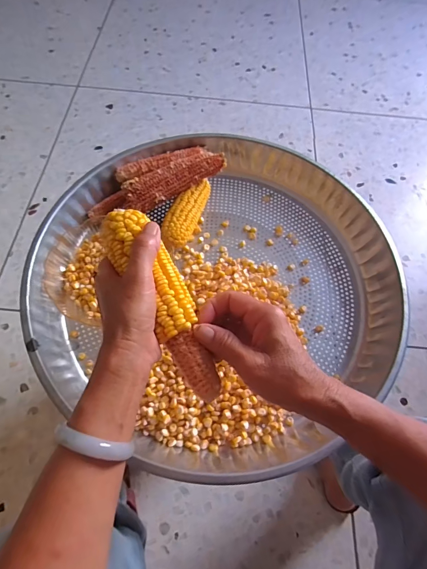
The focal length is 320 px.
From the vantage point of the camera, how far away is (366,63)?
4.544ft

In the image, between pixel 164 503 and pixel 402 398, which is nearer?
pixel 164 503

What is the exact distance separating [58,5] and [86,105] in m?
0.755

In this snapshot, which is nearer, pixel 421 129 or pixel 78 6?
pixel 421 129

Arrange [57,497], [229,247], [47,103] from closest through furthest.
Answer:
[57,497]
[229,247]
[47,103]

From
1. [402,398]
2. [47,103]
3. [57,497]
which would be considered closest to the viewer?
[57,497]

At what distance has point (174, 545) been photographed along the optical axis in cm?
62.6

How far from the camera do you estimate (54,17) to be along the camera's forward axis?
1413 millimetres

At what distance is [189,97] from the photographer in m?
1.208

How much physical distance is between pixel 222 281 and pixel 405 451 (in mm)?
290

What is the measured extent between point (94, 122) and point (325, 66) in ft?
3.255

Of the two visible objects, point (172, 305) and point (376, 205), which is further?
point (376, 205)

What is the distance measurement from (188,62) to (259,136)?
490 millimetres

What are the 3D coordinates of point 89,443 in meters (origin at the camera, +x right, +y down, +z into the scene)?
(-0.088, 0.112, 0.226)

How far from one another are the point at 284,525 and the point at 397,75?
1726mm

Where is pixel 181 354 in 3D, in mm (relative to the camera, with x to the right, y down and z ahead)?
(-28, 62, 284)

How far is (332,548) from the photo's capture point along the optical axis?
640 millimetres

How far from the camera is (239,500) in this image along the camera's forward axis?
661mm

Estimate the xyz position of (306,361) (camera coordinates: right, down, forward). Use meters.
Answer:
(0.075, 0.062, 0.259)

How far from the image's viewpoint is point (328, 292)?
19.37 inches

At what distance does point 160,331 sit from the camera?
0.285m

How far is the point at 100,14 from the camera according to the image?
56.25 inches

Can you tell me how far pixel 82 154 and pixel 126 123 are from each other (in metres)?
0.207
